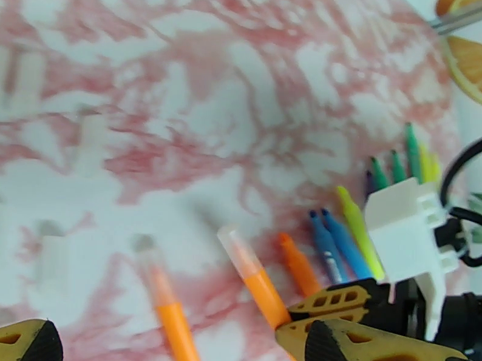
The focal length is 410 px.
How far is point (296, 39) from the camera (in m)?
0.387
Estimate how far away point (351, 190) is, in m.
0.390
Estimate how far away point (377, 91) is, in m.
0.473
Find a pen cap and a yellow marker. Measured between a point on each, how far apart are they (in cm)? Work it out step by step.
Pen cap: at (238, 249), depth ≈ 25.8 cm
Yellow marker: at (354, 219), depth ≈ 36.7 cm
Offset across the image ≈ 13.0 cm
Depth offset = 36.7 - 25.8 = 10.9 cm
Straight-line distance = √(offset across the image² + depth offset²) = √(13.0² + 10.9²) = 17.0 cm
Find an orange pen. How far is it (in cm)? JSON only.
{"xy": [169, 309], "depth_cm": 23.9}
